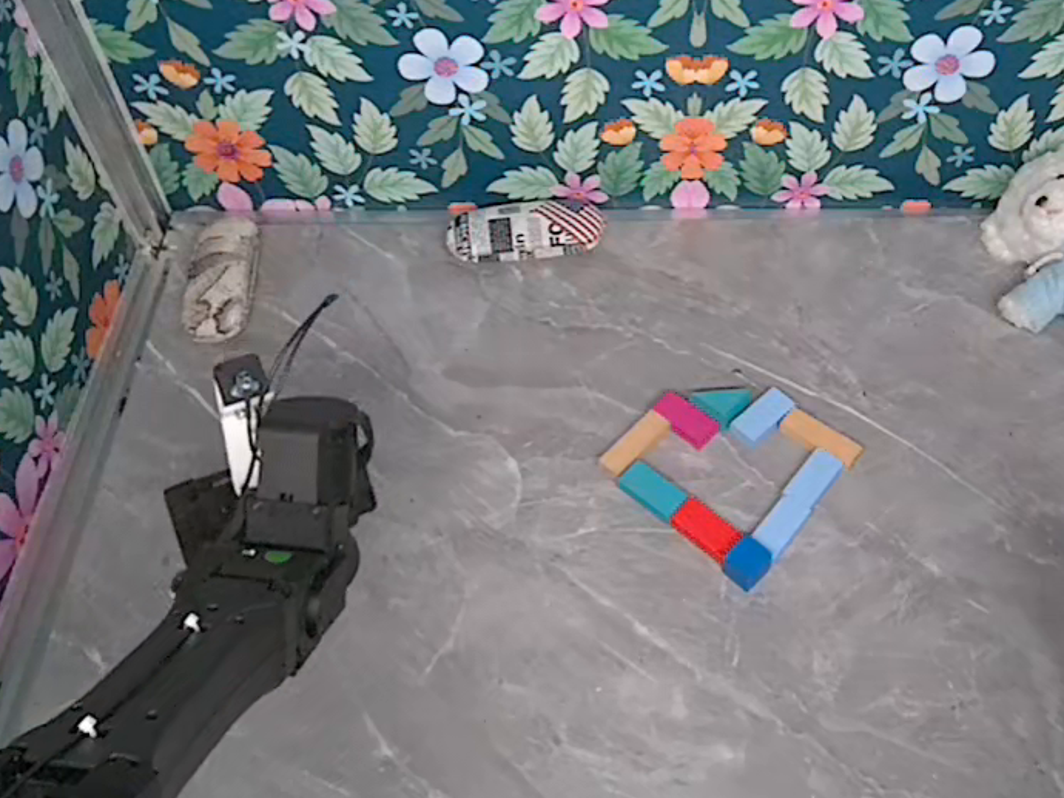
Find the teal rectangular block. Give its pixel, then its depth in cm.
(645, 482), 101.7 cm
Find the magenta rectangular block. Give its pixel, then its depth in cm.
(688, 422), 105.0 cm
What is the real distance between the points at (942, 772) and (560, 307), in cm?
55.9
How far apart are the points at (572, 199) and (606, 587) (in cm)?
46.0
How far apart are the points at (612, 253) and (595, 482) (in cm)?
28.2
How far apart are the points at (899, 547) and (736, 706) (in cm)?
20.5
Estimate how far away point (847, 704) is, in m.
0.895
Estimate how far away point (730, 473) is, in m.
1.029
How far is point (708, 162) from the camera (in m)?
1.208
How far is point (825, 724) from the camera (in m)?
0.882
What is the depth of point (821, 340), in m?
1.121
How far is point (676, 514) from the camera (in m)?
0.975
